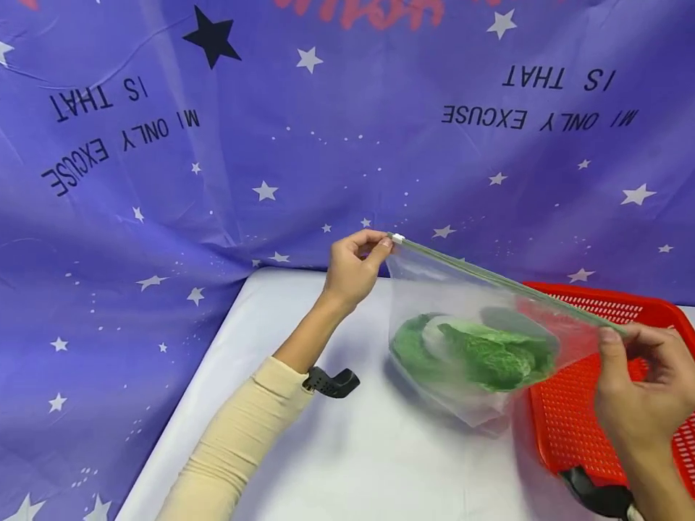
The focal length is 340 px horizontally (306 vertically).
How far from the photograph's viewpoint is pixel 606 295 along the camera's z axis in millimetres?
616

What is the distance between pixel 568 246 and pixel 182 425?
0.774 m

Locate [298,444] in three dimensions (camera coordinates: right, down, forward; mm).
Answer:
(-76, 317, 527)

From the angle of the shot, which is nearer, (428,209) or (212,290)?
(428,209)

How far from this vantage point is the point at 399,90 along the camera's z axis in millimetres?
469

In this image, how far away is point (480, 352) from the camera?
39.1 centimetres

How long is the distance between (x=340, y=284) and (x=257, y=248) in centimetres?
37.0

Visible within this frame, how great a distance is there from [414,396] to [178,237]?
490 millimetres

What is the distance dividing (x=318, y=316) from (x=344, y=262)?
3.05 inches

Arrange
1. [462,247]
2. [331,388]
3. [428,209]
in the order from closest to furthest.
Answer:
[331,388], [428,209], [462,247]

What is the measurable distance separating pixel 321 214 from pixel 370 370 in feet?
1.093

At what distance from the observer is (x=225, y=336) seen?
649 mm

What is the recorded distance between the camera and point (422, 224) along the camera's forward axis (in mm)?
642

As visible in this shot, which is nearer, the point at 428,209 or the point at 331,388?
the point at 331,388

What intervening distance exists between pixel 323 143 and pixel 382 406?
47.7cm

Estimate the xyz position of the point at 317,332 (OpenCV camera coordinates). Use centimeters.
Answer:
(-3.5, 9.3, 39.1)

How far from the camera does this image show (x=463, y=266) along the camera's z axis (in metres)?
0.379

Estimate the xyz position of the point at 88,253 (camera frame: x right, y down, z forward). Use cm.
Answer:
(-30.4, -1.0, 40.2)

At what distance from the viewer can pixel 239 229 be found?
2.145 feet

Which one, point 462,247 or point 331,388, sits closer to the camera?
point 331,388

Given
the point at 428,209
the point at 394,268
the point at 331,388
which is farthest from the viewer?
the point at 428,209

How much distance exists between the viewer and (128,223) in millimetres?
426

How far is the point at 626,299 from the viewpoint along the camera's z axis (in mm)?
606
